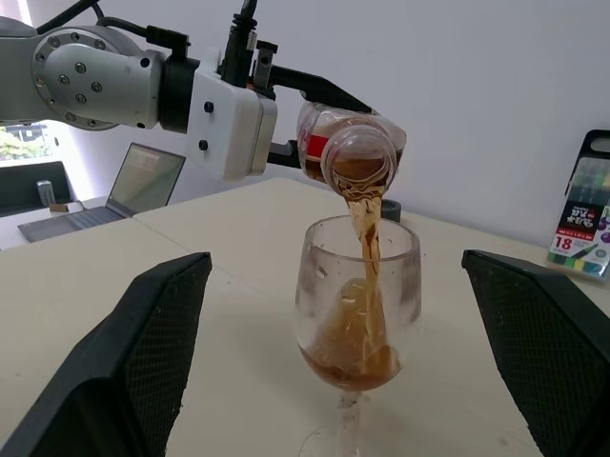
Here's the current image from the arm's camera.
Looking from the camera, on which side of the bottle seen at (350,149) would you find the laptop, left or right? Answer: left
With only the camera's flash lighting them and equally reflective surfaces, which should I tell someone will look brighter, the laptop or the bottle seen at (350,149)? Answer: the bottle
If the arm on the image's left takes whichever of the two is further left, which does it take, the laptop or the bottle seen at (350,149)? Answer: the laptop
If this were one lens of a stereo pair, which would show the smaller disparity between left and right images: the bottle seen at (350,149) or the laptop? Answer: the laptop
